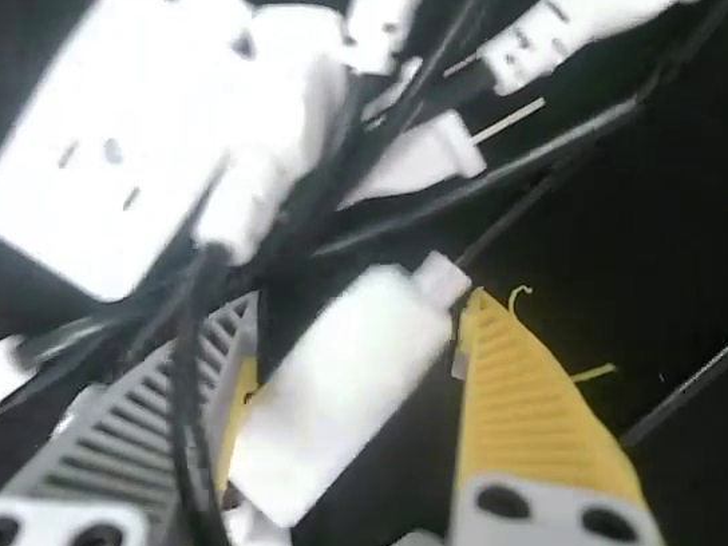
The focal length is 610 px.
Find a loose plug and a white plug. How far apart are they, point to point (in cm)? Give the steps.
Loose plug: pixel (424, 158), depth ~ 10.2 cm
White plug: pixel (337, 395), depth ~ 10.5 cm
Offset in the image plane ~ 4.3 cm
Depth offset = 10.5 - 10.2 = 0.3 cm
Distance = sqrt(offset in the image plane**2 + depth offset**2) = sqrt(4.3**2 + 0.3**2) = 4.3 cm
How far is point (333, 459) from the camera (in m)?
0.106
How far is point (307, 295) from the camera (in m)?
0.125
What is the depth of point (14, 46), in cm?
10.7
